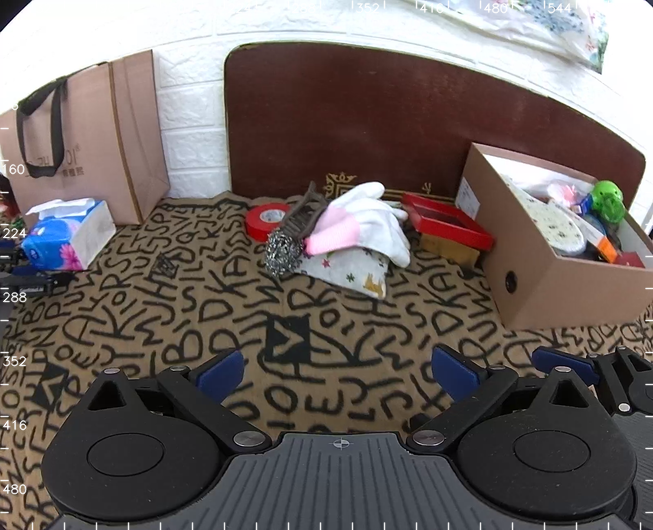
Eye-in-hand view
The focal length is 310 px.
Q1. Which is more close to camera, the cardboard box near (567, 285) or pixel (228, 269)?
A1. cardboard box near (567, 285)

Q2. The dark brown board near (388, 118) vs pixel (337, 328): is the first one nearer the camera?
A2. No

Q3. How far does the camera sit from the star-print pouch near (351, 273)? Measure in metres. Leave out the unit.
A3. 0.321

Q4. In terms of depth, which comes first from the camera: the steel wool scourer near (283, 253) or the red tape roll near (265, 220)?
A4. steel wool scourer

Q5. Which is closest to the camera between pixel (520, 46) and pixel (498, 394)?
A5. pixel (498, 394)

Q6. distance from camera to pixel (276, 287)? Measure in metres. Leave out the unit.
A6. 0.326

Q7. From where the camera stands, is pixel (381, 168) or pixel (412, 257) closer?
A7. pixel (412, 257)

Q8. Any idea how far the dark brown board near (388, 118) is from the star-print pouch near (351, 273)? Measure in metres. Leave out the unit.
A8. 0.253

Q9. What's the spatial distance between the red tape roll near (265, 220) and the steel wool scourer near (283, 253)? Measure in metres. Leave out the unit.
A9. 0.093

